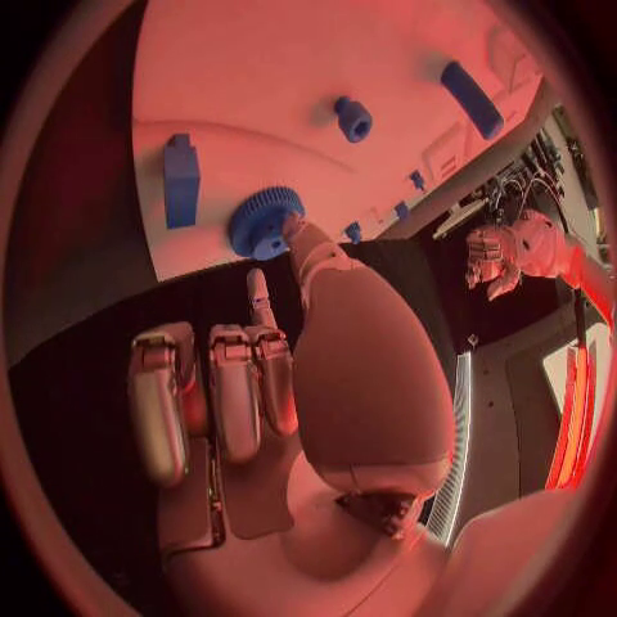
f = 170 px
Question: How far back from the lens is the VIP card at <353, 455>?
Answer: I don't see the VIP card anywhere in the frame.

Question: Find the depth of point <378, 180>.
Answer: Point <378, 180> is at a depth of 14.9 centimeters.

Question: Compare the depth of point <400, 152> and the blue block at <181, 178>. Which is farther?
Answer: Of point <400, 152> and the blue block at <181, 178>, the one farther from the camera is point <400, 152>.

